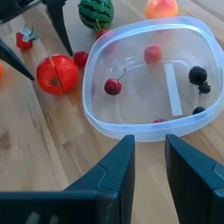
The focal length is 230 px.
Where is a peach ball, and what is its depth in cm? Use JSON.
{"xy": [161, 6], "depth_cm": 36.3}
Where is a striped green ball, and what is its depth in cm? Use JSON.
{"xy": [95, 9], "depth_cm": 37.6}
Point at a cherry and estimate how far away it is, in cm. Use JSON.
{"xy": [112, 86], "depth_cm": 32.0}
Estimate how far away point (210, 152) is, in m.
0.256
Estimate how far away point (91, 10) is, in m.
0.377
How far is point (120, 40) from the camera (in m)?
0.357
